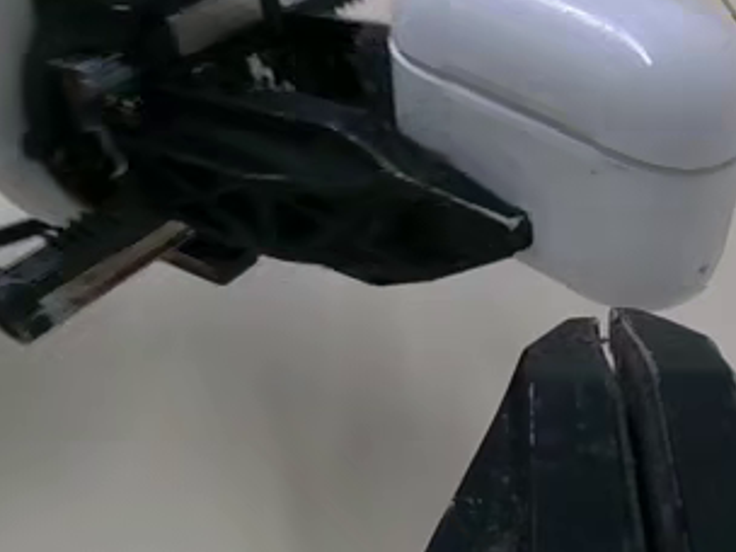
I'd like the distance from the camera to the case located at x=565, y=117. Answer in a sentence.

The photo places the case located at x=565, y=117 at a depth of 10.8 centimeters.

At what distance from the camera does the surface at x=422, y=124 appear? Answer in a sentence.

The distance from the camera to the surface at x=422, y=124 is 12.9 centimeters.

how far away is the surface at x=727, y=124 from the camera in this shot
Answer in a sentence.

The surface at x=727, y=124 is at a depth of 10.2 centimeters.

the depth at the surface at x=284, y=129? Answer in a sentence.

From where the picture was taken, the surface at x=284, y=129 is about 14.6 centimeters away.

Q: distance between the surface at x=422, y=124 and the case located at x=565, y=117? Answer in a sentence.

Taking depth into account, the surface at x=422, y=124 and the case located at x=565, y=117 are 2.6 centimeters apart.

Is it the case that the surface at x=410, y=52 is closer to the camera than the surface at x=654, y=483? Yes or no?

no

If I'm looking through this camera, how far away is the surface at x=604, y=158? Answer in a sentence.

The estimated depth of the surface at x=604, y=158 from the camera is 10.7 centimeters.

